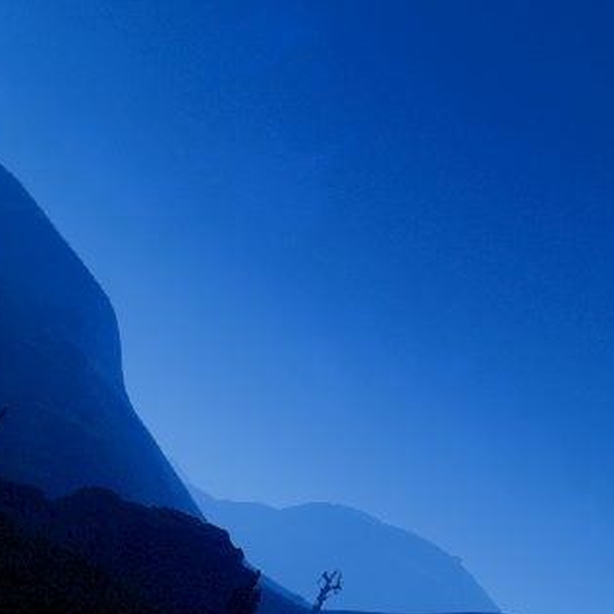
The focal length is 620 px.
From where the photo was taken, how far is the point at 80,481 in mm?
73285

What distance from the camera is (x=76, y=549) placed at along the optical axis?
36410 millimetres

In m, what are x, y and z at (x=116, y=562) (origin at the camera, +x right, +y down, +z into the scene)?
(-9.96, 13.89, 36.70)

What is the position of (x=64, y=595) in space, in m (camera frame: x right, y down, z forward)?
(-4.53, 5.56, 13.21)

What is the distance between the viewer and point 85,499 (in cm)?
4459

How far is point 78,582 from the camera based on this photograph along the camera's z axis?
17408 millimetres

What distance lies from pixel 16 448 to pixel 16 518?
41803 millimetres

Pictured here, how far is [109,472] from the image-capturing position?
79190 mm

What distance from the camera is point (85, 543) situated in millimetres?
39617

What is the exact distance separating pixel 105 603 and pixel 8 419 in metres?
62.8

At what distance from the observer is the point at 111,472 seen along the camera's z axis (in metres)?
79.4

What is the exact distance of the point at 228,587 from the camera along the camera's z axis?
140 ft

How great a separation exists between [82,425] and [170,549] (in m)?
45.9

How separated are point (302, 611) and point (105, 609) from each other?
67.7 m

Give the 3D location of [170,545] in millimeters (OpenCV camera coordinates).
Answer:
(-7858, 14446, 40336)

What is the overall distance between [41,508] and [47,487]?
1076 inches

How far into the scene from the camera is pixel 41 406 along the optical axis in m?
78.0
